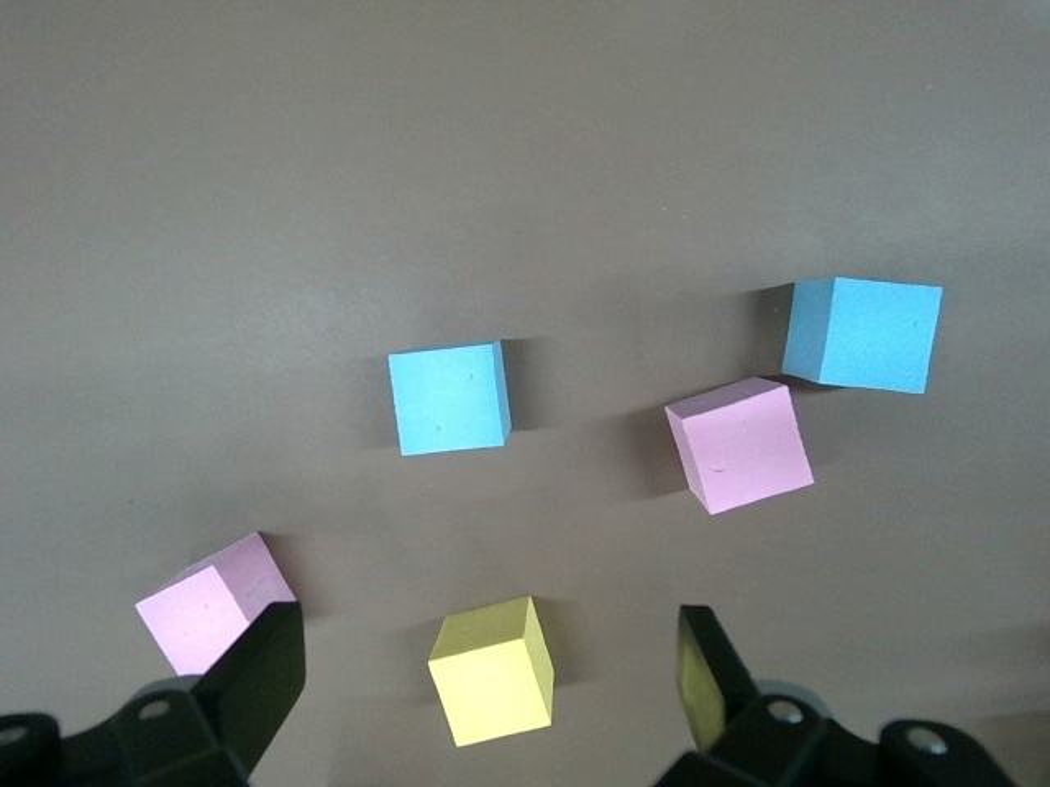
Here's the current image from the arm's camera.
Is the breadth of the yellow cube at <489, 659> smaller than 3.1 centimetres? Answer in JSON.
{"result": false}
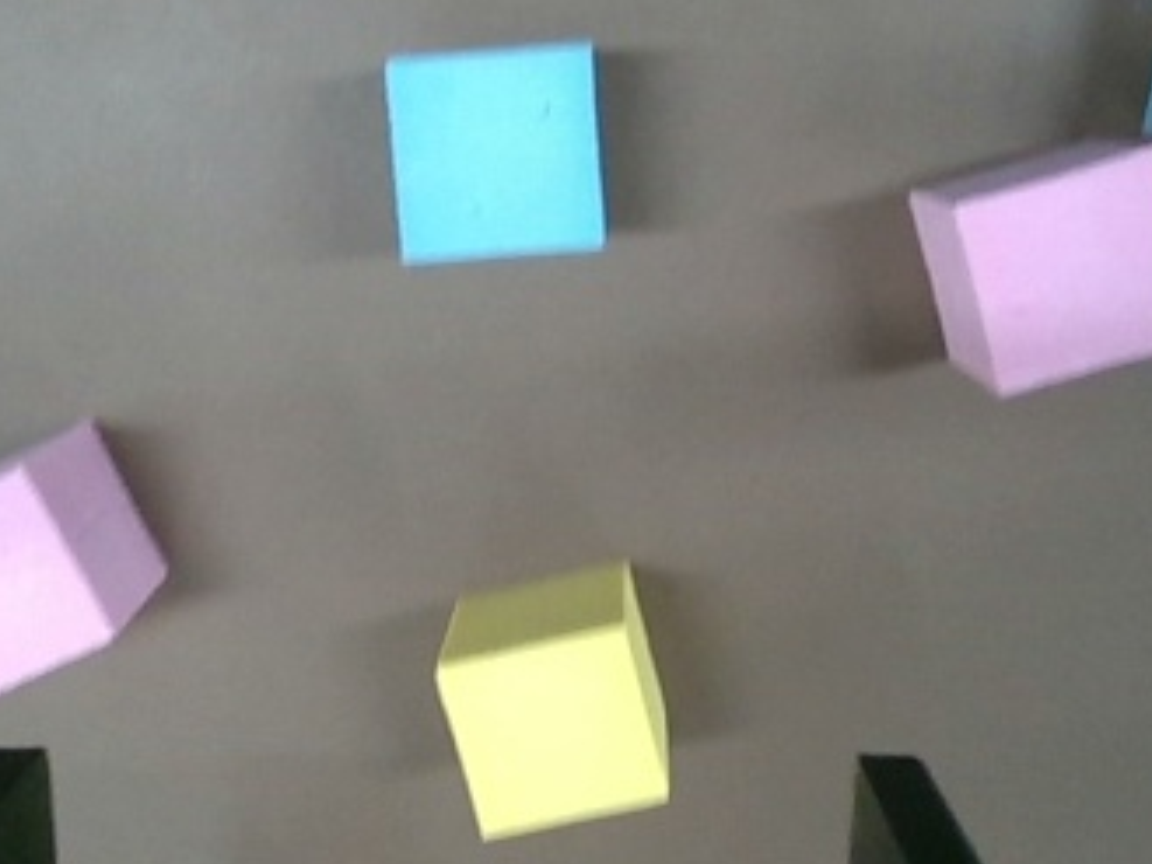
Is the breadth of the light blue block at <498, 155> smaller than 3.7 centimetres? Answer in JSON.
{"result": false}
